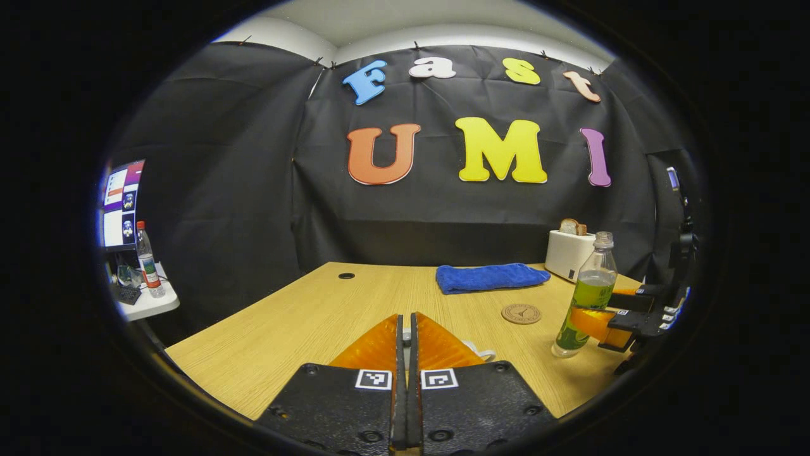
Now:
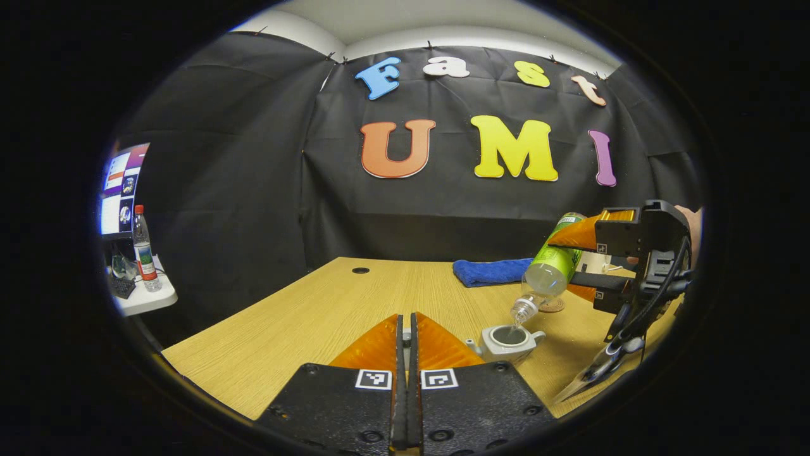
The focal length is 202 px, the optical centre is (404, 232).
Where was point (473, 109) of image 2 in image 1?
[458, 111]
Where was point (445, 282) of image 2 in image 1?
[425, 289]
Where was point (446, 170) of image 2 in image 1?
[431, 174]
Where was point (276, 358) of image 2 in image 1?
[260, 356]
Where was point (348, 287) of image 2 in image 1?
[334, 292]
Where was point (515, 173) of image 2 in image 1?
[501, 176]
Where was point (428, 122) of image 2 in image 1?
[413, 126]
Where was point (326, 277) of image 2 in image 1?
[315, 282]
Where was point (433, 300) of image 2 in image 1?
[413, 306]
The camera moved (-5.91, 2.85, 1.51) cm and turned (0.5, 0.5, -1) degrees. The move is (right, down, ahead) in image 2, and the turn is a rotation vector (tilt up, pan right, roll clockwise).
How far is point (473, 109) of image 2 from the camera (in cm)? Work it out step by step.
Same point in image 1: (458, 111)
Lens distortion: too large to triangulate
Depth by eye ≈ 64.3 cm
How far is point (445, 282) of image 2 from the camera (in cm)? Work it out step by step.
Same point in image 1: (425, 289)
Lens distortion: too large to triangulate
Depth by eye ≈ 50.7 cm
